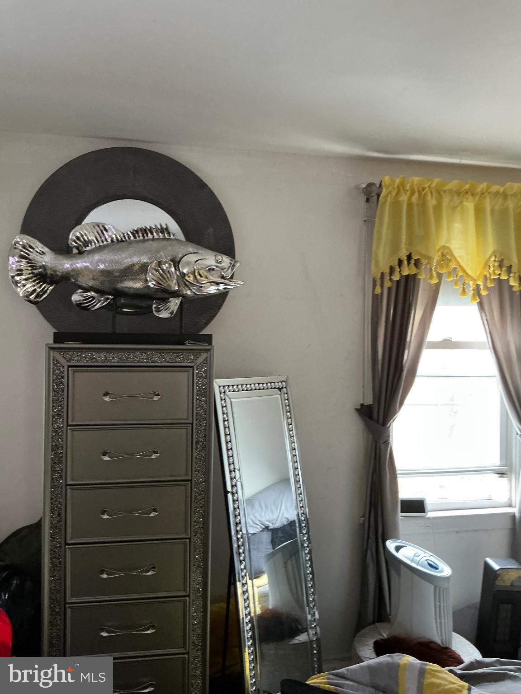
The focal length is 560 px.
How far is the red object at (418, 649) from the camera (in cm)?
190.0
